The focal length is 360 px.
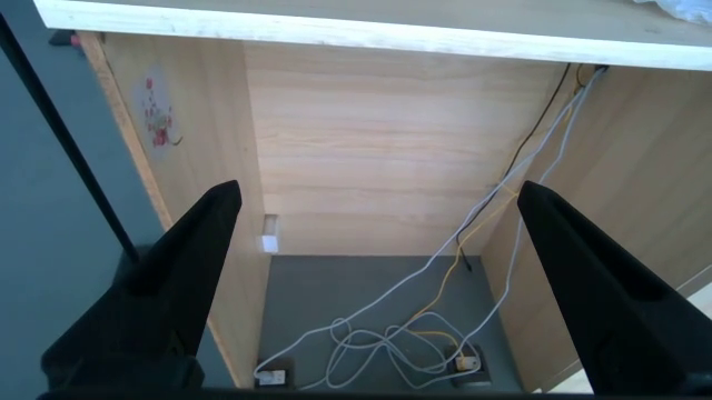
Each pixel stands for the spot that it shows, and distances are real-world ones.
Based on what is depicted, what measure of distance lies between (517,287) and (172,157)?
38.81 inches

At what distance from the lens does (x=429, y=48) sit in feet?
0.87

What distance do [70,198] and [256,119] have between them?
32.24 inches

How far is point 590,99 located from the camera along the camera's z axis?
0.82 m

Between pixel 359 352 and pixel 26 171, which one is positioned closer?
pixel 359 352

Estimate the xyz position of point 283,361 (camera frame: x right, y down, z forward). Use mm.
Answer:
(-210, 414, 1042)

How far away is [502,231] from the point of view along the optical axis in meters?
1.16

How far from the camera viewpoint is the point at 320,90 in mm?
813

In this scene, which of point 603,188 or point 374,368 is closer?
point 603,188

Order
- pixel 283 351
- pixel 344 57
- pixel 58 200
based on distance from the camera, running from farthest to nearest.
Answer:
1. pixel 58 200
2. pixel 283 351
3. pixel 344 57

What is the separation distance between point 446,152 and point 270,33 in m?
0.78

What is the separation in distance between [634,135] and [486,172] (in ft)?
1.21

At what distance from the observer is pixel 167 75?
391mm

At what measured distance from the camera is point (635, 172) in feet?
2.33

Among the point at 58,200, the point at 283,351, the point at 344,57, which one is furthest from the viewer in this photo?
the point at 58,200

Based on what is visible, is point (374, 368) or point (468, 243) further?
point (468, 243)

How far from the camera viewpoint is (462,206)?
1130mm

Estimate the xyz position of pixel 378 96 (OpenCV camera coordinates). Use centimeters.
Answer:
(4.4, -26.0, 83.7)

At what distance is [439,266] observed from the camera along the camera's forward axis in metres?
1.26

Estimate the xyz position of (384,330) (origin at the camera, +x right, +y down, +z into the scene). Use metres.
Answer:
(0.075, 0.351, 1.118)

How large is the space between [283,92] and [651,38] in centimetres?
66.5

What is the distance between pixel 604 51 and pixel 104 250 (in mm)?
1312

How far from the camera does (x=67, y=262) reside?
3.646 ft
